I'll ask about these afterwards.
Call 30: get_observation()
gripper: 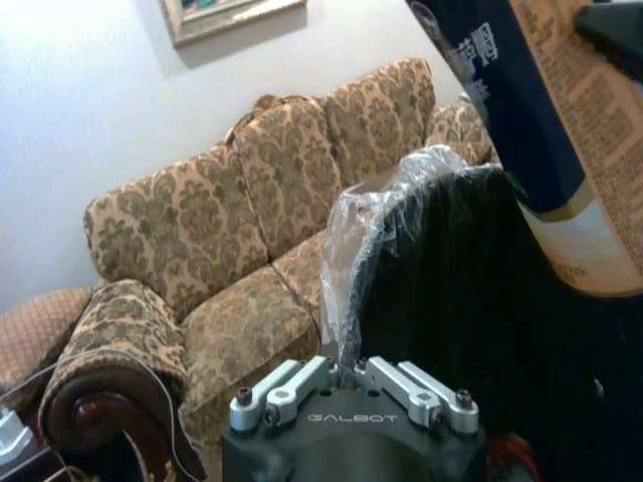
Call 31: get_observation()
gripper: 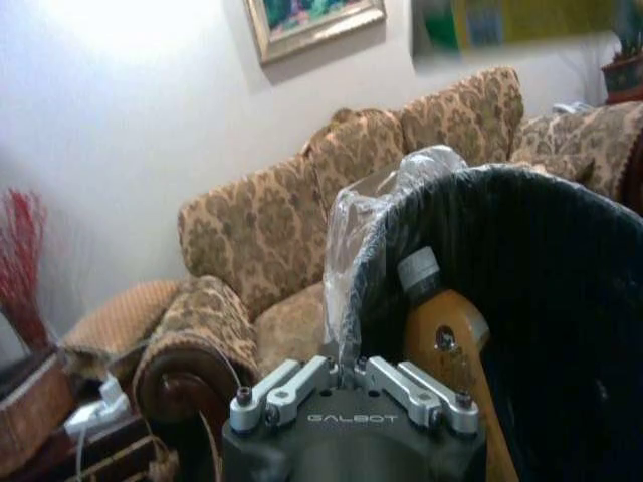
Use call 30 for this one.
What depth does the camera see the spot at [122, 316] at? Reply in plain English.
As far as I can tell, the spot at [122, 316] is 4.1 ft from the camera.
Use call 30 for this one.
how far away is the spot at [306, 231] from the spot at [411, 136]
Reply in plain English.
The distance from the spot at [411, 136] to the spot at [306, 231] is 2.7 ft.
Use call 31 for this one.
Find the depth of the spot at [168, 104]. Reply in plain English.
The distance from the camera to the spot at [168, 104] is 5.9 ft.
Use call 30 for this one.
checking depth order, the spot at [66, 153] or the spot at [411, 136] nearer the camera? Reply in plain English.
Of the spot at [411, 136] and the spot at [66, 153], the one nearer the lens is the spot at [66, 153].
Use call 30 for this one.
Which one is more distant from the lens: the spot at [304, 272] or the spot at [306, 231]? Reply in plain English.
As for the spot at [304, 272] and the spot at [306, 231], the farther away is the spot at [306, 231].
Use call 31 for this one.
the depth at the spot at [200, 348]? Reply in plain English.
The spot at [200, 348] is at a depth of 3.8 ft.
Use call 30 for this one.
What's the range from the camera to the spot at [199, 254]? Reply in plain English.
The spot at [199, 254] lies at roughly 5.3 ft from the camera.
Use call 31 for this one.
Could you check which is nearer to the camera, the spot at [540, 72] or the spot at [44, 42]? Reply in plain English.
Of the spot at [540, 72] and the spot at [44, 42], the one in front from the camera's view is the spot at [44, 42].
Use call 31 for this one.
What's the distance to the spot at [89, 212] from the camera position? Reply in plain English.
As far as I can tell, the spot at [89, 212] is 5.8 ft from the camera.
